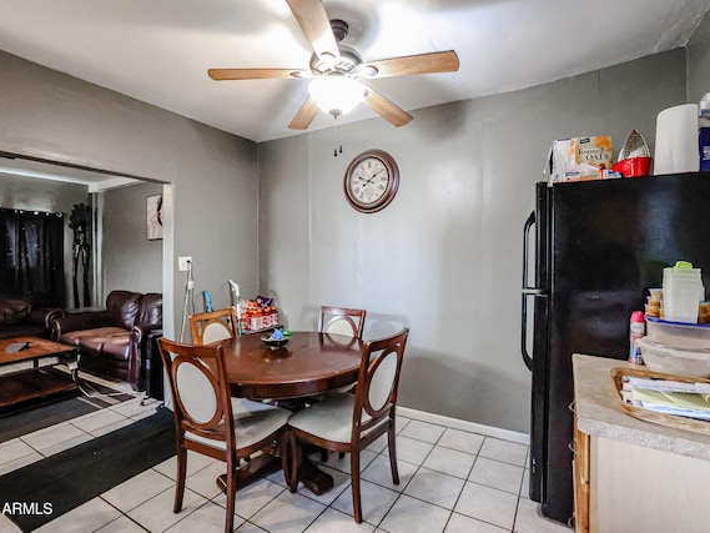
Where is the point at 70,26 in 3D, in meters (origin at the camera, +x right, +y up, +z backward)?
(-1.45, 1.23, -1.79)

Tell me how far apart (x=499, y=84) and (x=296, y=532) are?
9.40 feet

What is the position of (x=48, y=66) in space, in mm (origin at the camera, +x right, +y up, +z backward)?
(-1897, 1236, -2171)

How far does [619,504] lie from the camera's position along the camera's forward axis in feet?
2.85

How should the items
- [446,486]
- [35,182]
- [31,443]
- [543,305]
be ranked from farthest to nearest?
[35,182], [31,443], [446,486], [543,305]

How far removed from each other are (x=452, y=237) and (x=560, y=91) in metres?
1.16

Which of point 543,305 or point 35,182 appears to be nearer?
point 543,305

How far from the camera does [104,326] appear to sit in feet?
14.4

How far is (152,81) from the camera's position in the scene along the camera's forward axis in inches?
92.5

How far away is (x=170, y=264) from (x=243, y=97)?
146cm

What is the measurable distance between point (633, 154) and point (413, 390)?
7.01ft

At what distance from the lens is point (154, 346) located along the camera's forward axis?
3.12 metres

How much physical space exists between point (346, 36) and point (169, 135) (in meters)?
1.79

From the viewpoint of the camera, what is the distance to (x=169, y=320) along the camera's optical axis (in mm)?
2938

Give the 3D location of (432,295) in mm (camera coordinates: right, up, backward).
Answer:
(610, -225, -2687)

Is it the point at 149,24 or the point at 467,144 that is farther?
the point at 467,144

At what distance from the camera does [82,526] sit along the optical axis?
5.58 feet

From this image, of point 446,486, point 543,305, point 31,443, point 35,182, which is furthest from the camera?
point 35,182

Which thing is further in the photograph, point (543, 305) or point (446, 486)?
point (446, 486)

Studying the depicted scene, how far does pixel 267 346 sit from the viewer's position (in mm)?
2207

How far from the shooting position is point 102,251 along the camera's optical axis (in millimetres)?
5396

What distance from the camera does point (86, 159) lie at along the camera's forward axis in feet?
7.67

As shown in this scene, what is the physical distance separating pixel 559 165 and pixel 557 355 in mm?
924
